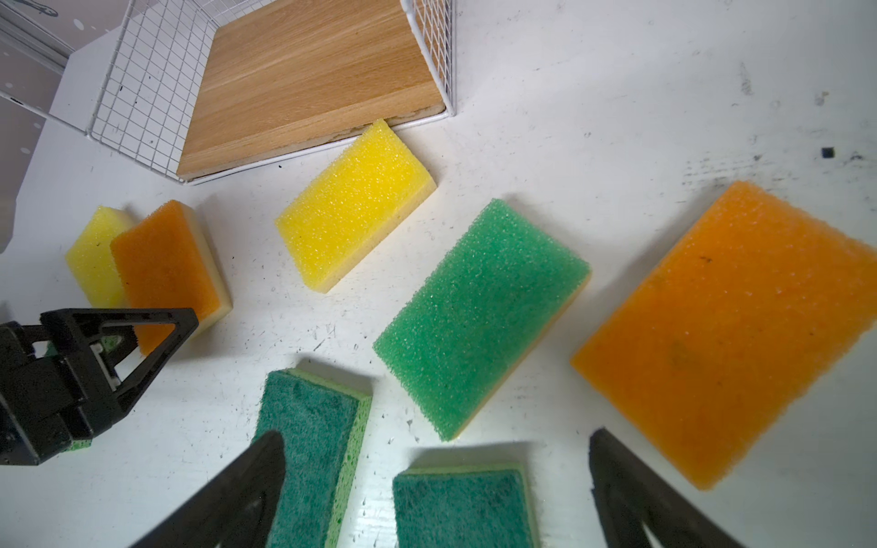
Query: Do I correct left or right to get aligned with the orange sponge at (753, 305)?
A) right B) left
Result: A) right
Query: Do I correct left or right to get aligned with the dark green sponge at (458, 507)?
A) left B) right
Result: B) right
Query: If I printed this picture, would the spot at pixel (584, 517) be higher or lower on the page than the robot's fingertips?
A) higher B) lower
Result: B) lower
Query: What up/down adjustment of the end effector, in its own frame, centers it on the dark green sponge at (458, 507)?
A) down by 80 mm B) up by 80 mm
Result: A) down by 80 mm
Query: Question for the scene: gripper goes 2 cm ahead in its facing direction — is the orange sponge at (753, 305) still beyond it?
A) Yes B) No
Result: A) Yes
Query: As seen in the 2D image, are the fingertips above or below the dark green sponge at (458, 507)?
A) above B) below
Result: A) above
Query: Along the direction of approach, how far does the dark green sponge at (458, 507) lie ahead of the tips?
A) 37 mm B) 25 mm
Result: B) 25 mm
